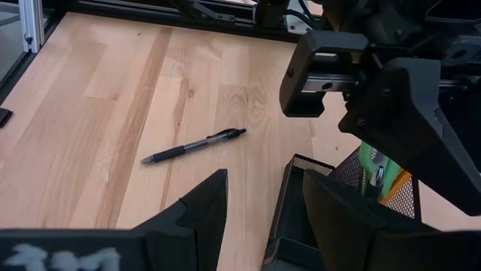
1. The gripper must shift which way to line up with the orange pencil at x=394, y=188, left or right?
Hmm, right.
2. What is the depth gap between the gripper fingertips and the dark pen at x=195, y=146, along the approach direction only? Round it.
The dark pen at x=195, y=146: 8 inches.
3. Should you shift left or right to be lined up with the dark pen at x=195, y=146?
The answer is left.
4. up or down in the picture so the gripper points at the orange pencil at x=394, y=188
The gripper should go down.
5. Project the fingertip-to-orange pencil at x=394, y=188 vector onto the approach axis: how long is it? Round it.
About 4 inches along the axis.
